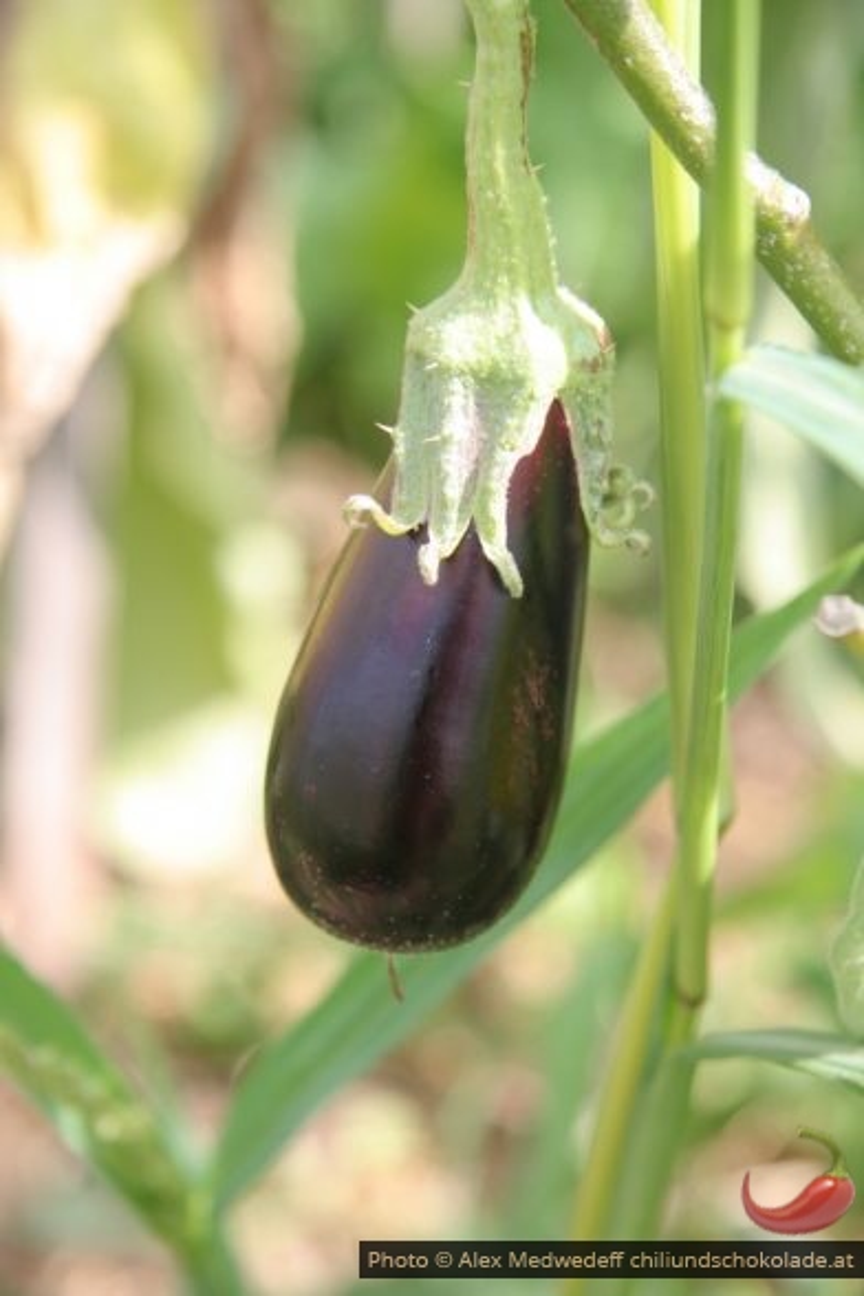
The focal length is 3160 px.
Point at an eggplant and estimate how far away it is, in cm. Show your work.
Pixel: (433, 724)
Edge pixels: (349, 940), (556, 402)
Size in pixels = √((556 - 349)² + (940 - 402)²) = 576 px
Physical size ≈ 10.5 cm
Depth = focal length × physical size / size in pixels = 3160 × 10.5 / 576 = 57.6 cm
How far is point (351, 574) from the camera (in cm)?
57.8
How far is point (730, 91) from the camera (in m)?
0.49
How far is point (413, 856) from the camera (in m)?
0.58
